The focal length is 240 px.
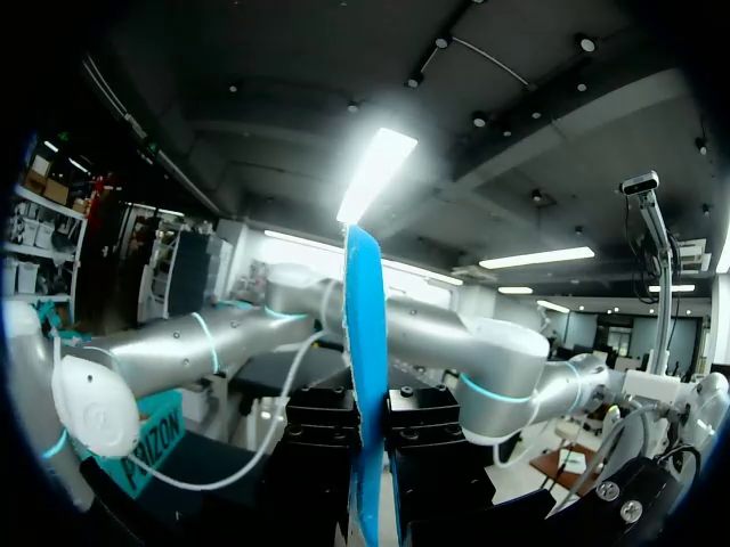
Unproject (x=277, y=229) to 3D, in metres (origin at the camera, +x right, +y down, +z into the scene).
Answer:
(-2.668, -1.448, 6.090)

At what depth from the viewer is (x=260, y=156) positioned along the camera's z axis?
3615mm

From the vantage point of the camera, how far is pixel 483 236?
5023 mm

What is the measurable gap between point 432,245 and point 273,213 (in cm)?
454.6

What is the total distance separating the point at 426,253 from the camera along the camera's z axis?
6.614 metres

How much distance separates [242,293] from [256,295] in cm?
42.8

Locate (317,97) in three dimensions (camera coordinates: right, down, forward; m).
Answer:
(-0.658, -2.106, 2.080)

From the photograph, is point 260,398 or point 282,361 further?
point 282,361

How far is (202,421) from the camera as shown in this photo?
46.68 inches

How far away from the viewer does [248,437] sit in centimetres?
119.5

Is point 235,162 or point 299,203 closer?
point 235,162

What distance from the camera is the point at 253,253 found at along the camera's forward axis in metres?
6.348

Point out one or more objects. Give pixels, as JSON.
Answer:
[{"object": "insole", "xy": [362, 343]}]

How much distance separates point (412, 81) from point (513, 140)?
1.079m

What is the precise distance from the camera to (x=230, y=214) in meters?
5.533

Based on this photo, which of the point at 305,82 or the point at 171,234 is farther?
the point at 171,234

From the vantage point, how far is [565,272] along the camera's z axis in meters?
4.600

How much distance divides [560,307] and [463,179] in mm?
6768
